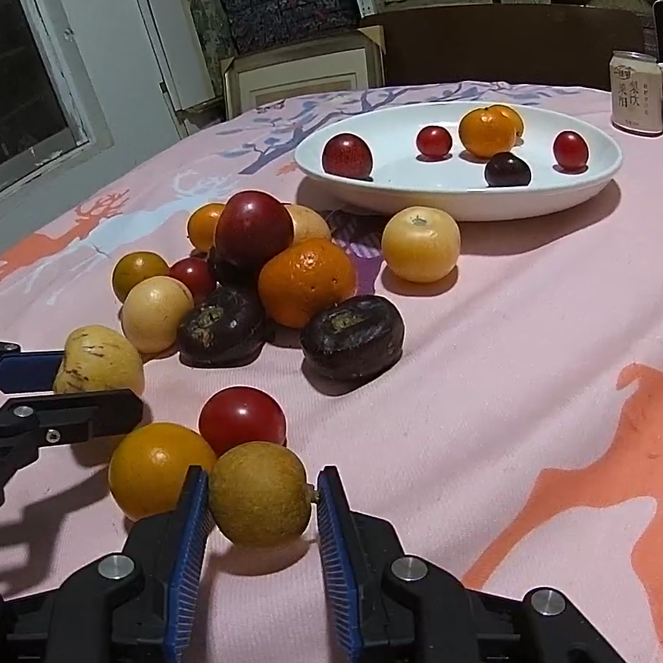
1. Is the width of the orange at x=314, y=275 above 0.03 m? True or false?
true
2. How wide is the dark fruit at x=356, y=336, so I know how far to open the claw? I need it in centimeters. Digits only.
4.1
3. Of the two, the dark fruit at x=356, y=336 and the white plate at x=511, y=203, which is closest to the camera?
dark fruit
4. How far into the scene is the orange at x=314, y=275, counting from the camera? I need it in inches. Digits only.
7.9
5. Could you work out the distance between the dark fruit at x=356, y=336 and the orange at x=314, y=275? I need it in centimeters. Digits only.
3.9
